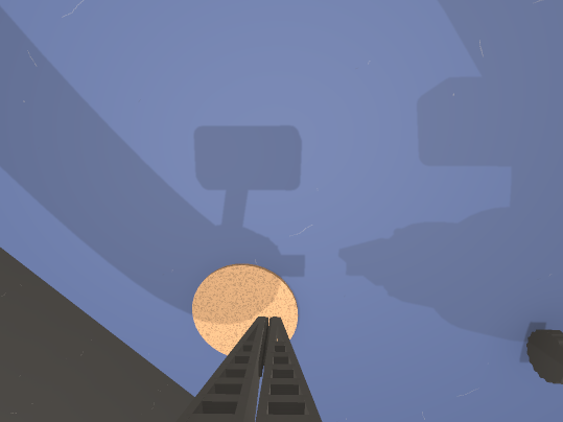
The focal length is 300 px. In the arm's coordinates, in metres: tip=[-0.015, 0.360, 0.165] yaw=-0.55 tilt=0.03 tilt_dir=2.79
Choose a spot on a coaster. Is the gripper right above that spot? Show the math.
Coaster: pixel (240, 303)
Spot straight below the gripper: (284, 243)
Gap right in the image ~ -0.036 m
Gap up in the image ~ -0.050 m
Image right, in the arm's axes = (cos(yaw), sin(yaw)) = (cos(-0.55), sin(-0.55)) = (0.853, -0.523)
Image up, in the arm's axes = (-sin(yaw), cos(yaw)) = (0.523, 0.853)
Move = gap right * image right + gap up * image up = -0.036 * (0.853, -0.523) + (-0.050) * (0.523, 0.853) = (-0.057, -0.024) m
Goal = tip + move = (-0.015, 0.360) + (-0.057, -0.024) = (-0.072, 0.336) m
Length of the move = sqrt((-0.057)**2 + (-0.024)**2) = 0.062 m
Lined up (within 0.02 m)? 0.062 >= 0.02, so no
